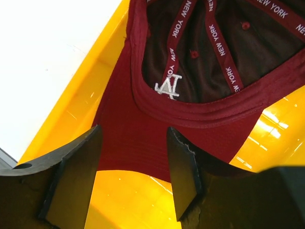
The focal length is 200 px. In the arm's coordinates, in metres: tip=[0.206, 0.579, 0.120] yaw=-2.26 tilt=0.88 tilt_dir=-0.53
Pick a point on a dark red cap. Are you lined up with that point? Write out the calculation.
Dark red cap: at (198, 60)
Where the gripper would land if lowered straight down: (146, 124)
Error right in the picture ≈ 0.054 m
Error up in the picture ≈ 0.070 m
Picture right, in the arm's axes = (cos(yaw), sin(yaw)) = (cos(-2.26), sin(-2.26)) = (-0.636, -0.772)
Picture up, in the arm's axes = (-sin(yaw), cos(yaw)) = (0.772, -0.636)
Move = error right * picture right + error up * picture up = 0.054 * (-0.636, -0.772) + 0.070 * (0.772, -0.636) = (0.020, -0.086) m
Goal = tip + move = (0.206, 0.579) + (0.020, -0.086) = (0.226, 0.493) m
Length of the move = sqrt(0.020^2 + (-0.086)^2) = 0.088 m
Lined up (within 0.02 m)? 0.088 >= 0.02, so no
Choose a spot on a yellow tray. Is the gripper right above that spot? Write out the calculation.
Yellow tray: at (76, 109)
Where the gripper would land if lowered straight down: (146, 124)
Error right in the picture ≈ -0.077 m
Error up in the picture ≈ 0.015 m
Picture right, in the arm's axes = (cos(yaw), sin(yaw)) = (cos(-2.26), sin(-2.26)) = (-0.636, -0.772)
Picture up, in the arm's axes = (-sin(yaw), cos(yaw)) = (0.772, -0.636)
Move = error right * picture right + error up * picture up = -0.077 * (-0.636, -0.772) + 0.015 * (0.772, -0.636) = (0.061, 0.050) m
Goal = tip + move = (0.206, 0.579) + (0.061, 0.050) = (0.267, 0.629) m
Length of the move = sqrt(0.061^2 + 0.050^2) = 0.079 m
Lined up (within 0.02 m)? 0.079 >= 0.02, so no
